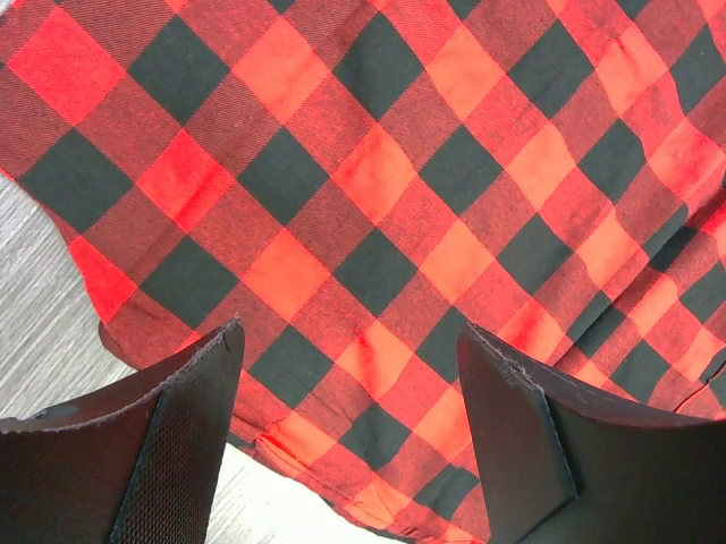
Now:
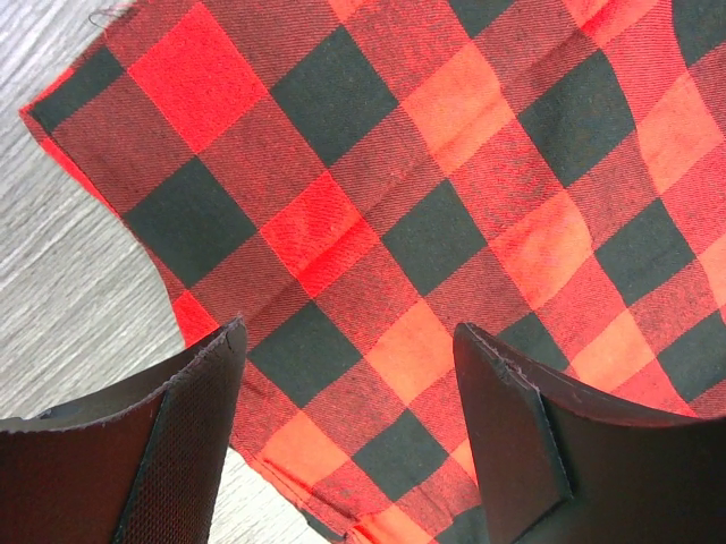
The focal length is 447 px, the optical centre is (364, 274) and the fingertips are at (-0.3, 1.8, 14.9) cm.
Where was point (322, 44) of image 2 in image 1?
[163, 31]
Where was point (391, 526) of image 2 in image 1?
[296, 432]
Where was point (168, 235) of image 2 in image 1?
[58, 192]
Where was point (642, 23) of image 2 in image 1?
out of view
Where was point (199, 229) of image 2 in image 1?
[84, 186]
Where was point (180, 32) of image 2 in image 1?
[46, 31]
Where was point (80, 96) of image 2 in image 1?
out of view
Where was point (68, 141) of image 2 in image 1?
out of view
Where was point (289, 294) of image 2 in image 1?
[169, 233]
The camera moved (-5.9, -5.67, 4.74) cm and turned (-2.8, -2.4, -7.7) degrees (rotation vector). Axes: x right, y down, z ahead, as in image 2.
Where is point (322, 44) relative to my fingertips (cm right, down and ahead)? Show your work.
Match in image 1: (163, 31)
Lens distortion: small
Corrected for the turn = (163, 31) rotated by (2.8, 2.4, 7.7) degrees = (215, -18)
Shift in x = 215 − 322 = -107 px
Pixels from centre = 215 − 364 = -149 px
Depth = (focal length × move right − pixels from centre × move ahead) / shift = (447 × (-5.9) − (-149) × 4.74) / (-107) = (-2637.3 − (-706.26)) / (-107) = -1931.04 / (-107) = 18.0 cm
Right of the camera = (x − centre x) × depth / focal length = (322 − 364) × 18.0 / 447 = -1.7 cm
Down from the camera = (y − centre y) × depth / focal length = (44 − 274) × 18.0 / 447 = -9.3 cm
Offset = (right, down, depth) − fingertips = (-1.7, -9.3, 18.0) − (-0.3, 1.8, 14.9) = (-1.4, -11.1, 3.1) cm
Between the fingers? no
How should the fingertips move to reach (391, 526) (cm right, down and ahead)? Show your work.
Match in image 1: (296, 432)
Lens distortion: small
Corrected for the turn = (296, 432) rotated by (2.8, 2.4, 7.7) degrees = (297, 398)
Shift in y = 398 − 526 = -128 px
Pixels from centre = 398 − 274 = 124 px
Depth = (focal length × move down − pixels from centre × move ahead) / shift = (447 × (-5.67) − 124 × 4.74) / (-128) = (-2534.49 − 587.76) / (-128) = -3122.25 / (-128) = 24.4 cm
Right of the camera = (x − centre x) × depth / focal length = (391 − 364) × 24.4 / 447 = 1.5 cm
Down from the camera = (y − centre y) × depth / focal length = (526 − 274) × 24.4 / 447 = 13.8 cm
Offset = (right, down, depth) − fingertips = (1.5, 13.8, 24.4) − (-0.3, 1.8, 14.9) = (1.8, 12.0, 9.5) cm
Between the fingers? no
